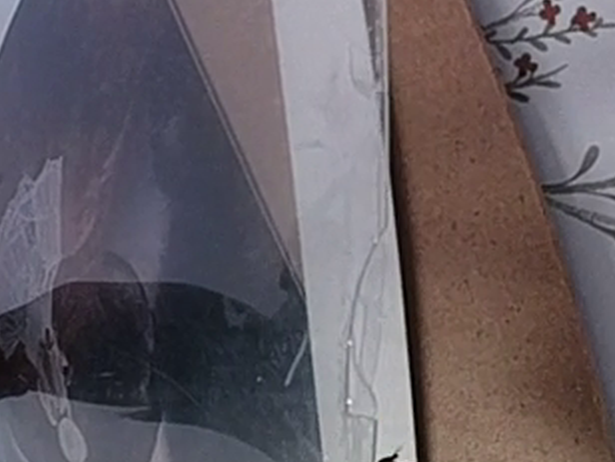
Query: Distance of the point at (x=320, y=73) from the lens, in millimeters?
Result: 141 millimeters.
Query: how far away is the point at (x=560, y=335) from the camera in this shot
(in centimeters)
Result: 10.9 centimeters.
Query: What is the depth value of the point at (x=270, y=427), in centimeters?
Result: 16.3 centimeters.
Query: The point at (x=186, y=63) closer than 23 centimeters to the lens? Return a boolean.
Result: True
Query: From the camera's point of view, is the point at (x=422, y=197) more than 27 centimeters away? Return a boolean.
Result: False
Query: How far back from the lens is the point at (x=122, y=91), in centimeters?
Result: 20.2 centimeters.
